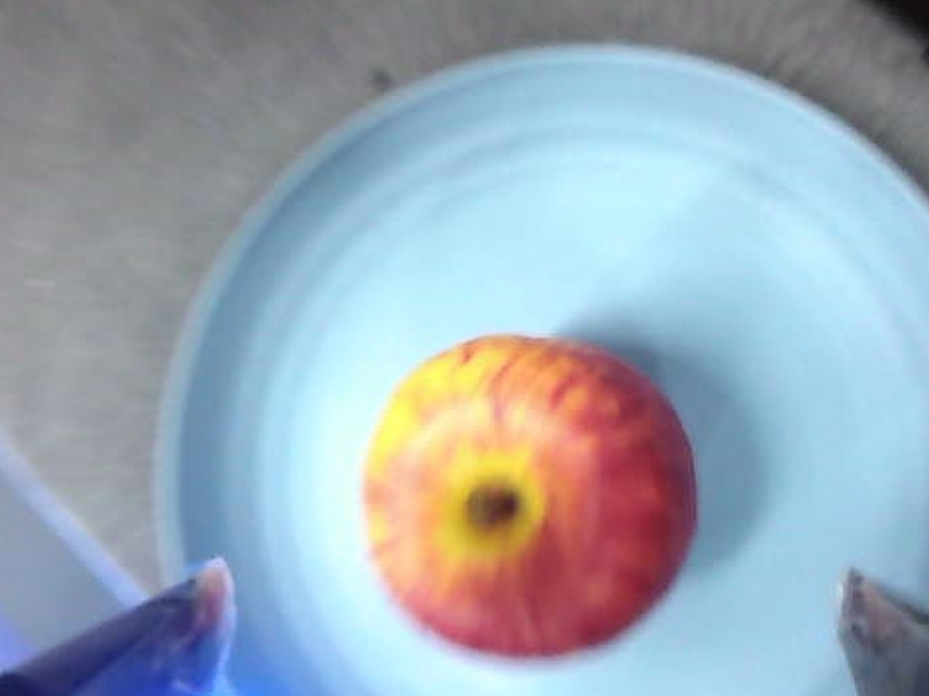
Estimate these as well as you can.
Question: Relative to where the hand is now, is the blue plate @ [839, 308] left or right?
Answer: right

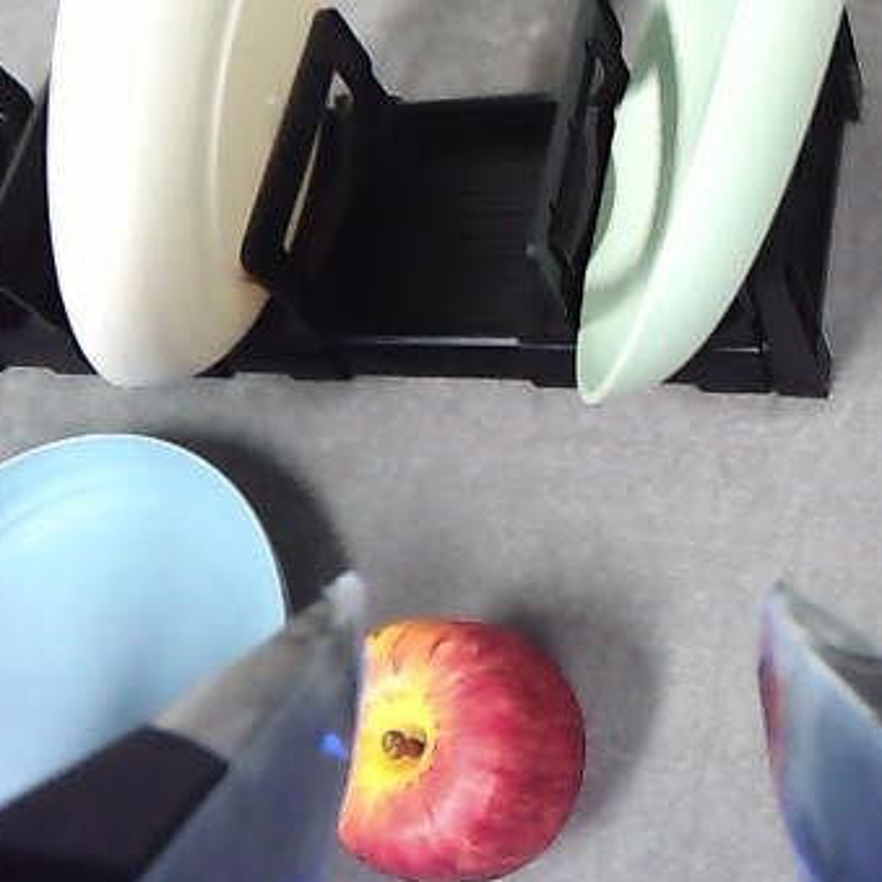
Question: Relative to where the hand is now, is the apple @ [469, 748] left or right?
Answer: left

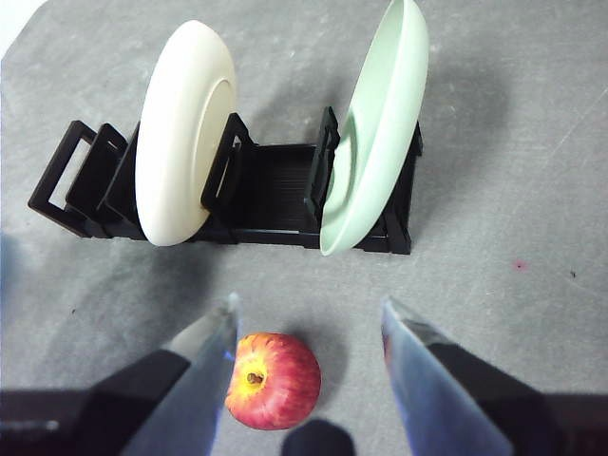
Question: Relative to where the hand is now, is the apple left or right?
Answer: left

